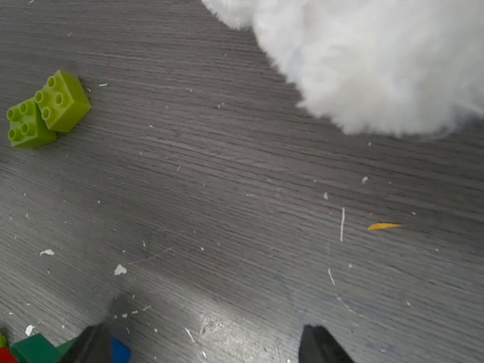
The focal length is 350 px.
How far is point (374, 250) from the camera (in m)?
0.176
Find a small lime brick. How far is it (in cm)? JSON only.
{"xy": [29, 132], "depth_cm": 27.3}
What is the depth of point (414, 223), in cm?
17.0
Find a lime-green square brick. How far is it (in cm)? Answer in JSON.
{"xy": [62, 102], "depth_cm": 26.0}
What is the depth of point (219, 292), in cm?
21.2
